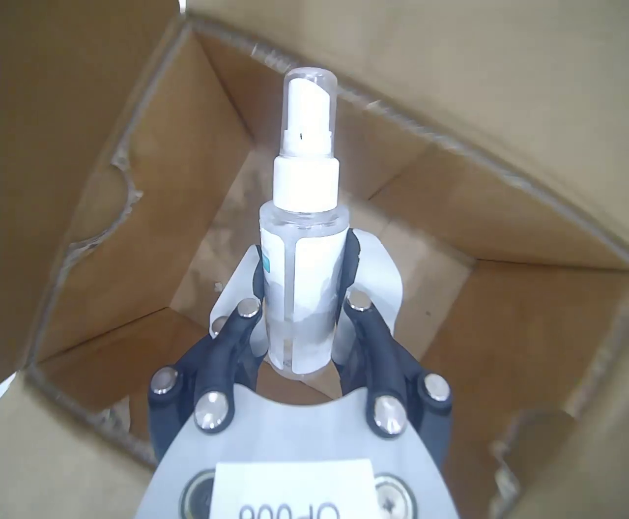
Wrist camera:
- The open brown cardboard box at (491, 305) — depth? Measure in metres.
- ~0.207 m
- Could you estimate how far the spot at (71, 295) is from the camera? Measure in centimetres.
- ~13.4 cm
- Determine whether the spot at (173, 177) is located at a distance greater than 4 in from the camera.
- yes
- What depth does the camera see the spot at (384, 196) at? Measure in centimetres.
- ~22.3 cm
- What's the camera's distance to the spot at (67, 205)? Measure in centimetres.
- ~10.9 cm
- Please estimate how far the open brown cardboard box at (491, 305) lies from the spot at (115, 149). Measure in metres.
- ~0.302 m
